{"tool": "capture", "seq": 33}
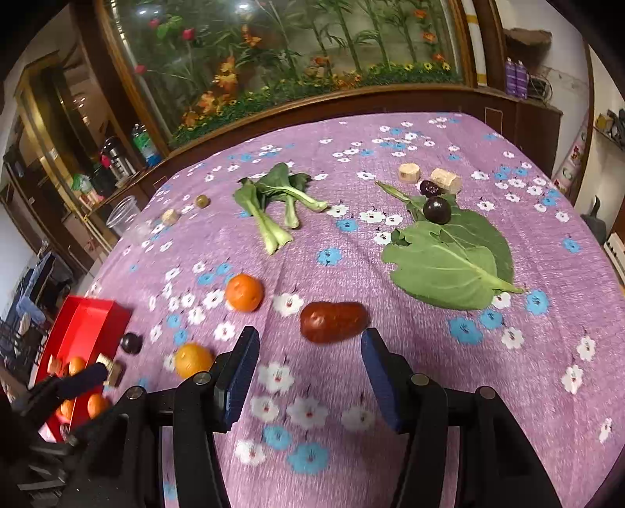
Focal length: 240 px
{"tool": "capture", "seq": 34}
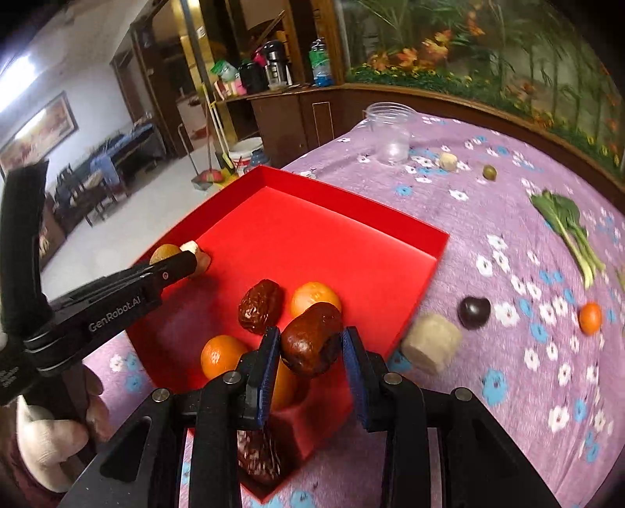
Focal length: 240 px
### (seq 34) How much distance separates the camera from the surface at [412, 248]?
20.9 centimetres

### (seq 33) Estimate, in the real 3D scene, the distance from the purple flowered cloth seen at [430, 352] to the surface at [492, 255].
10.8 centimetres

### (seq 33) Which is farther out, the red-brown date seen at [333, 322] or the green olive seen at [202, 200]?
The green olive

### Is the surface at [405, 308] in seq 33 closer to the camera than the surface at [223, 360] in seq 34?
Nope

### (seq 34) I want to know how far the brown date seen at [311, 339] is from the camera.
10.6 centimetres

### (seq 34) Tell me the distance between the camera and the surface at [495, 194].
25.3 centimetres

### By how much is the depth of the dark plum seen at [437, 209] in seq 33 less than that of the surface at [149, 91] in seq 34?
186.8 centimetres

